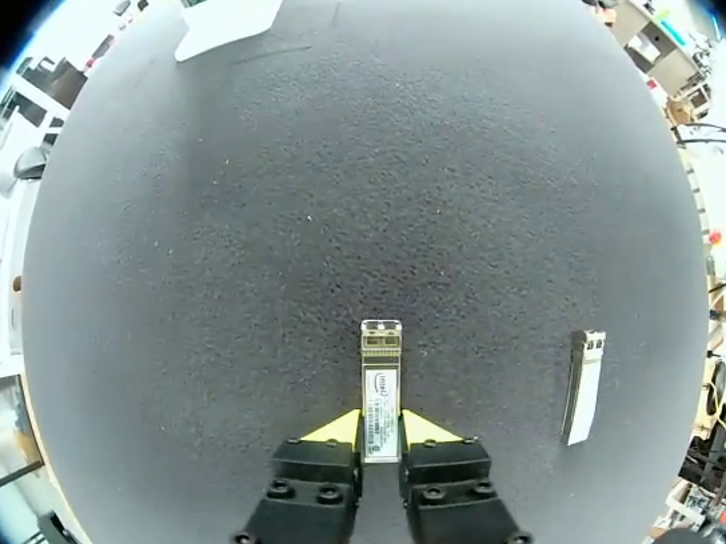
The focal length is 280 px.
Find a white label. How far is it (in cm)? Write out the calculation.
Location: (381, 382)
Opposite edges: (363, 414), (397, 414)
Size in pixels = 397 - 363 = 34 px
True size ~ 1.3 cm
Depth = focal length * true size / size in pixels = 280 * 1.3 / 34 = 10.7 cm
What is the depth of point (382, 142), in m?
0.106
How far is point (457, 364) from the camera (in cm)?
10.5
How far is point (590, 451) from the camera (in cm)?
10.5
